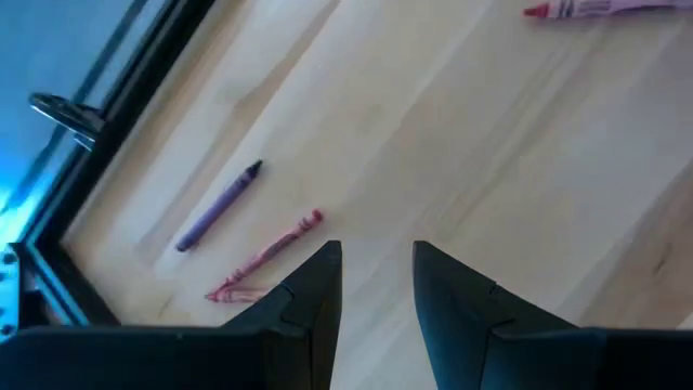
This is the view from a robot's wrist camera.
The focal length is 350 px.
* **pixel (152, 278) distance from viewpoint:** 27.2 cm
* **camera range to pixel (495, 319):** 6.1 cm
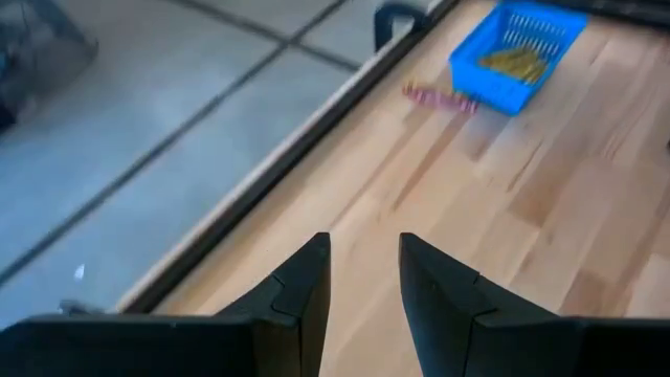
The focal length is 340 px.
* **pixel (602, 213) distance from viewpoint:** 34.7 cm
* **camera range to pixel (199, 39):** 232.2 cm
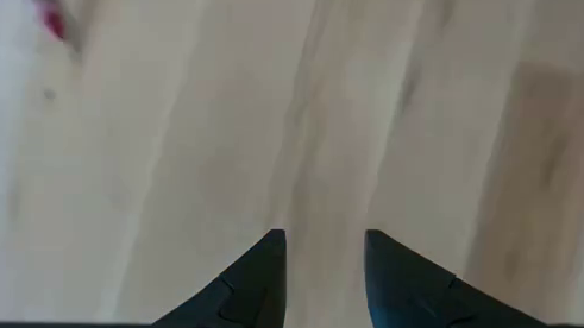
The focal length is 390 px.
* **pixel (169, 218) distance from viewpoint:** 16.0 cm
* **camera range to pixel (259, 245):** 9.0 cm
